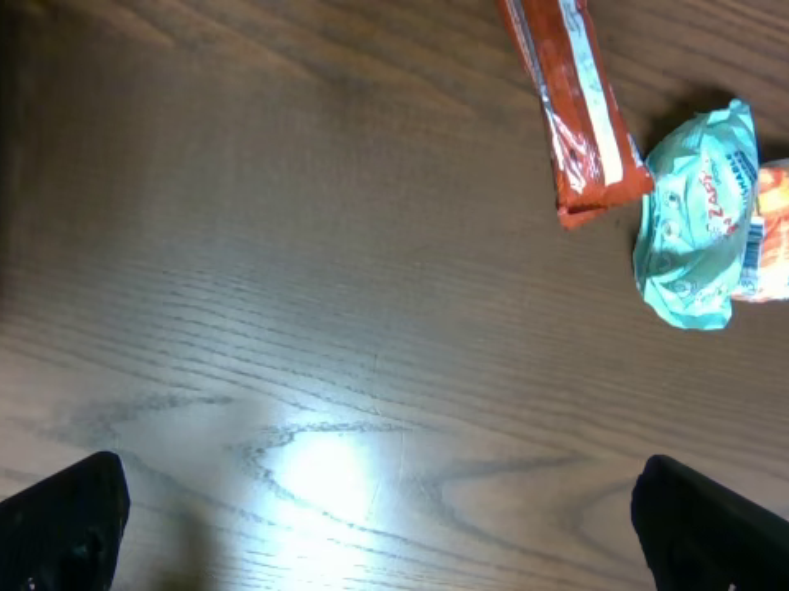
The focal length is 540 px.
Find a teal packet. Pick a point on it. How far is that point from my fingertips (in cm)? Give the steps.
Where the fingertips would meet: pixel (371, 484), depth: about 9.5 cm
Teal packet: pixel (704, 164), depth: about 26.2 cm
Forward = object depth - fingertip depth = 26.2 - 9.5 = 16.7 cm
Right of the fingertips: about 16.3 cm
Down from the fingertips: about -9.9 cm
Total distance = sqrt(forward^2 + right^2 + down^2) = sqrt(16.7^2 + 16.3^2 + (-9.9)^2) = 25.3 cm
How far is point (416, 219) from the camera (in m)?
0.30
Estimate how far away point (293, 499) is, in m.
0.33
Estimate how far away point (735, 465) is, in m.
0.35
